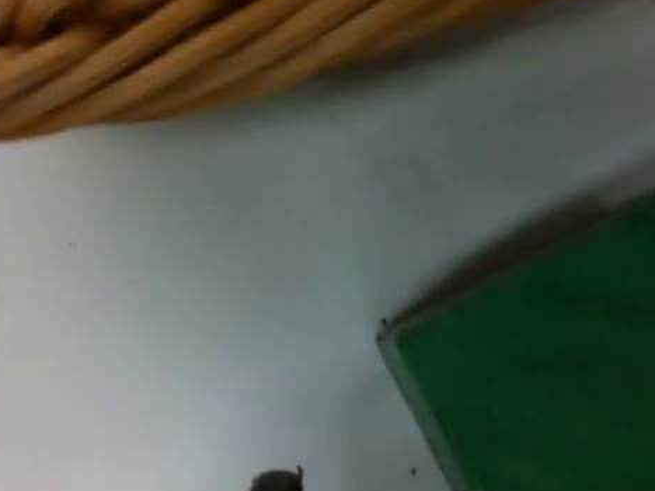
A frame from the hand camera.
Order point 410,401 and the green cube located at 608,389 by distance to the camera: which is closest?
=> Of point 410,401 and the green cube located at 608,389, the shallower in depth is the green cube located at 608,389.
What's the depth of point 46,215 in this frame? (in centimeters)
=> The camera is separated from point 46,215 by 14.9 centimeters.
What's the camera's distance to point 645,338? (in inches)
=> From where the picture was taken, point 645,338 is about 3.9 inches away.
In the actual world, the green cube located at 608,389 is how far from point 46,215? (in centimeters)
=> A string stretched from the green cube located at 608,389 to point 46,215 would measure 9.8 centimeters.
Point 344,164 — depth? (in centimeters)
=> The camera sees point 344,164 at a depth of 15.1 centimeters.
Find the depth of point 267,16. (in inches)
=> The estimated depth of point 267,16 from the camera is 3.4 inches.
